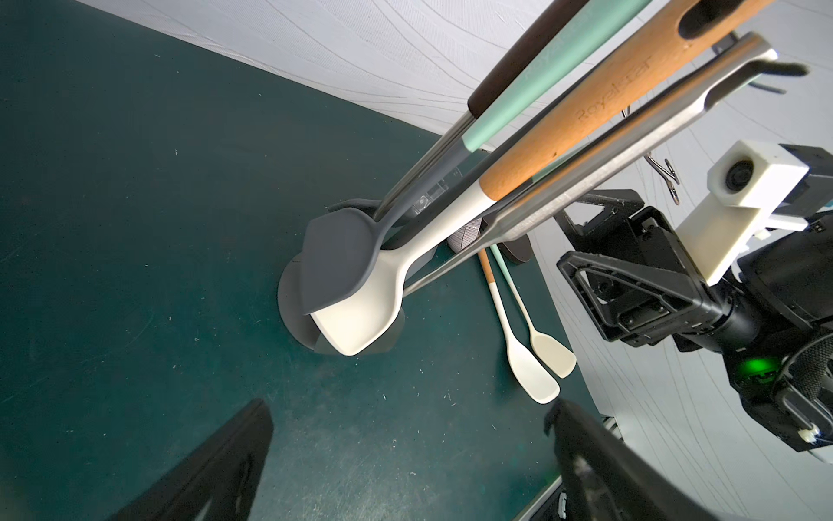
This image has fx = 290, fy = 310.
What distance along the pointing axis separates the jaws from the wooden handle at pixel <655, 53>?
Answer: 6.7 cm.
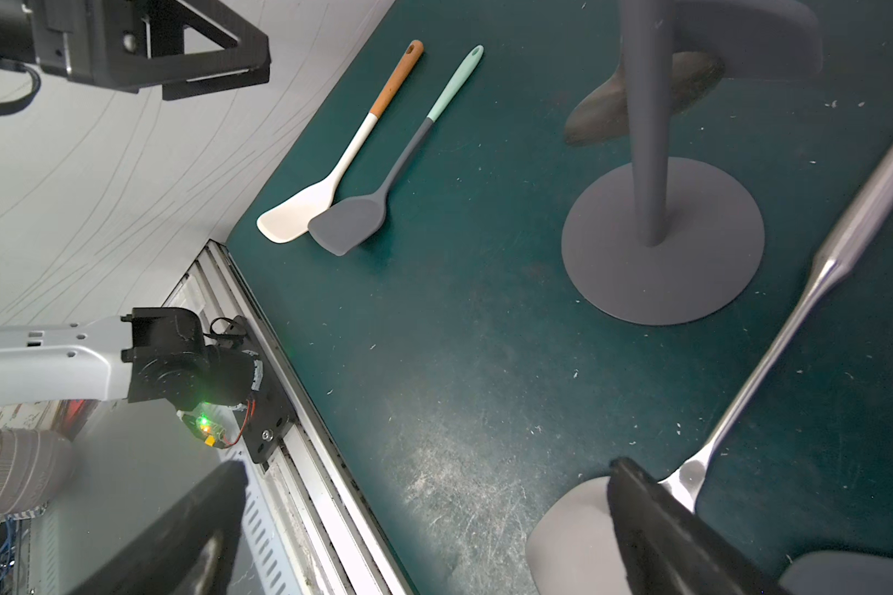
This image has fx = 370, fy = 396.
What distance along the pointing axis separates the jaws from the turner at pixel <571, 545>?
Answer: 8.8 cm.
